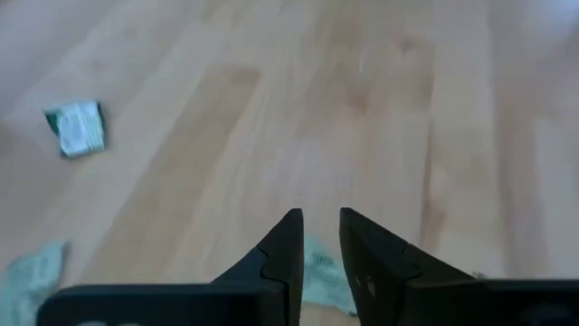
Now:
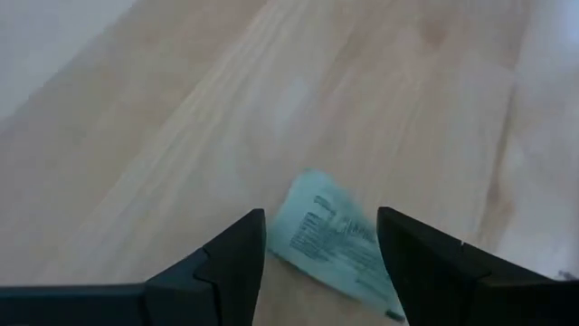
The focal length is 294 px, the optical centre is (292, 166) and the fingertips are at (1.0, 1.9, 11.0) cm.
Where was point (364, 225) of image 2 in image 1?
[328, 254]
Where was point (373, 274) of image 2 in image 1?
[337, 289]
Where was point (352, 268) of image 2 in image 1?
[324, 288]
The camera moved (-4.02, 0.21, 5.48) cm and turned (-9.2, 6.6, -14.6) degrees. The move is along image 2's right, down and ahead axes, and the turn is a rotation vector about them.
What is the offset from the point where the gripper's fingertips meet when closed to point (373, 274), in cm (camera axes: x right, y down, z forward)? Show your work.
In image 1: (337, 289)
Lens distortion: small
Corrected for the turn = (337, 289) rotated by (9.2, -6.6, 14.6) degrees = (277, 239)
Shift in x = 277 - 373 = -96 px
Pixels from centre = 277 - 292 = -15 px
Depth = (focal length · move right - pixels from centre · move ahead) / shift = (294 · (-4.02) - (-15) · 5.48) / (-96) = (-1181.88 - (-82.2)) / (-96) = -1099.68 / (-96) = 11.5 cm
Right of the camera = (x - centre x) · depth / focal length = (373 - 292) · 11.5 / 294 = 3.2 cm
Down from the camera = (y - centre y) · depth / focal length = (274 - 166) · 11.5 / 294 = 4.2 cm
Offset = (right, down, depth) - fingertips = (3.2, 4.2, 11.5) - (1.0, 1.9, 11.0) = (2.2, 2.3, 0.5) cm
If I closed now, would that point be between the fingertips? no
